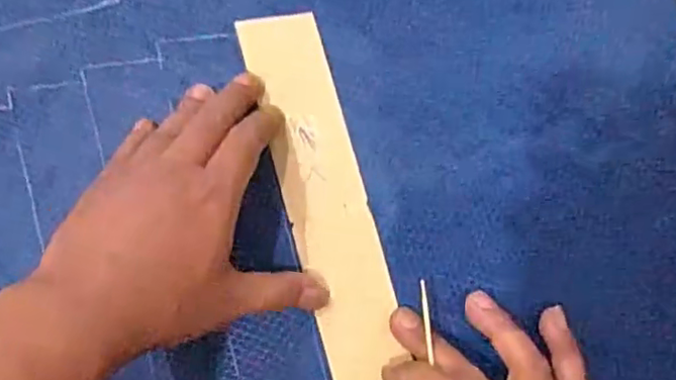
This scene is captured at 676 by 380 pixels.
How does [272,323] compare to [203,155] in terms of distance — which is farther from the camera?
[272,323]

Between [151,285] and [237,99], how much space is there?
0.128 m

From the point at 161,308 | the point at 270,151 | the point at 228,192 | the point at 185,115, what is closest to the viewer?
the point at 161,308

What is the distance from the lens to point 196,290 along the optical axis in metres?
0.280

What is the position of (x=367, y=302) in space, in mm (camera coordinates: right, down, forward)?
(16, 64, 353)

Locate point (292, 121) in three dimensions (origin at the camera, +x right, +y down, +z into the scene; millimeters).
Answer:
(-27, -39, 366)

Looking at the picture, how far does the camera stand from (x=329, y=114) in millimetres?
366

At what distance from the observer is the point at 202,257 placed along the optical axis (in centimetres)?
28.2

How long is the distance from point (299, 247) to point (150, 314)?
0.373ft

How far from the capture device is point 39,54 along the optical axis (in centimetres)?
40.3

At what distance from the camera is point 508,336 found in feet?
1.060

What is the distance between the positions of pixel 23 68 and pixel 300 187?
0.196 metres

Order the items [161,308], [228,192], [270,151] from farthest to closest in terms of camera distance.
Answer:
1. [270,151]
2. [228,192]
3. [161,308]

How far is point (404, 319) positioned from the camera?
0.339 meters

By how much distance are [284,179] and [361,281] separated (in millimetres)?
73

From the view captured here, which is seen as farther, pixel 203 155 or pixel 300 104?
pixel 300 104

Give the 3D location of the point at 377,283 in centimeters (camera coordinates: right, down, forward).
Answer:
(2.2, 5.3, 35.4)

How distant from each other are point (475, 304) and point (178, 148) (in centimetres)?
17.6

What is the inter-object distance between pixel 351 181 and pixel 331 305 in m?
0.072

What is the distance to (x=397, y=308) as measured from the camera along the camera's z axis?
0.345 meters

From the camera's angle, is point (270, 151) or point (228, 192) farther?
point (270, 151)

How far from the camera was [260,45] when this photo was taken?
369 mm

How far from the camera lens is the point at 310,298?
34.5 cm
